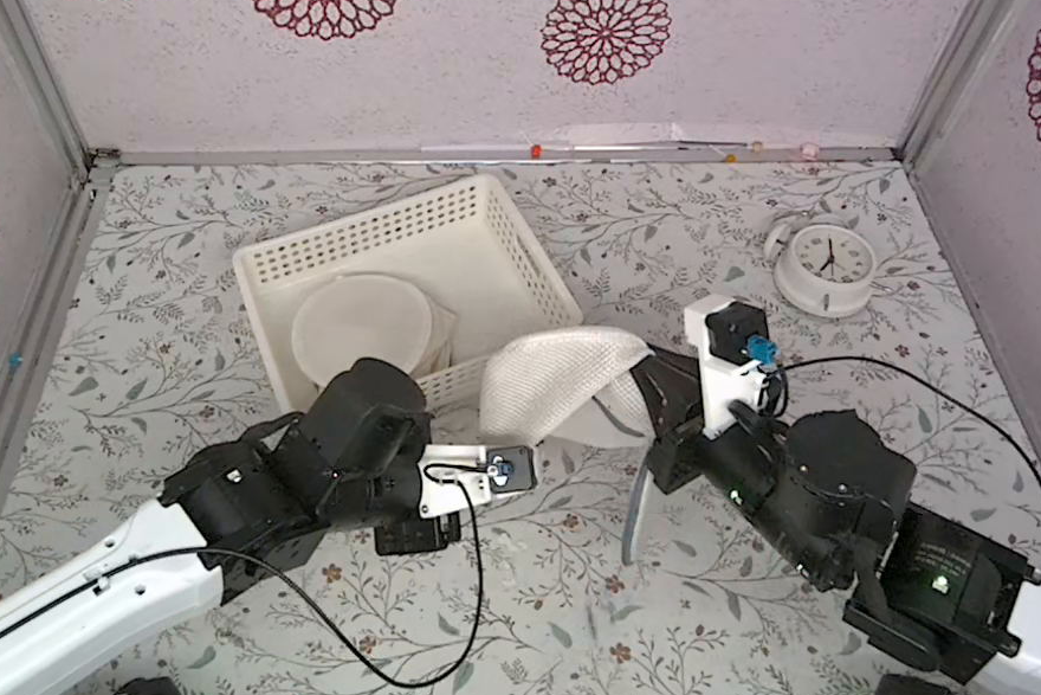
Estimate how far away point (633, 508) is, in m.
0.694
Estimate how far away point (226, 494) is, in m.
0.530
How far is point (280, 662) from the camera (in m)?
0.822
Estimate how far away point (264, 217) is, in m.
1.171
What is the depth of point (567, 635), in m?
0.834
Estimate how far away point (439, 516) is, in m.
0.647
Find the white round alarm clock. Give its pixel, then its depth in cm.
(825, 269), 105.6 cm
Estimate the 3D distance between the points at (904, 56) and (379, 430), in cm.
96.3
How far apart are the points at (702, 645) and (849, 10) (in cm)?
78.7
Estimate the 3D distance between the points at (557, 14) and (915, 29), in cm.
46.6
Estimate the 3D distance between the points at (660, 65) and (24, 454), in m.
0.917
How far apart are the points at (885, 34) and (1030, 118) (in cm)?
20.4
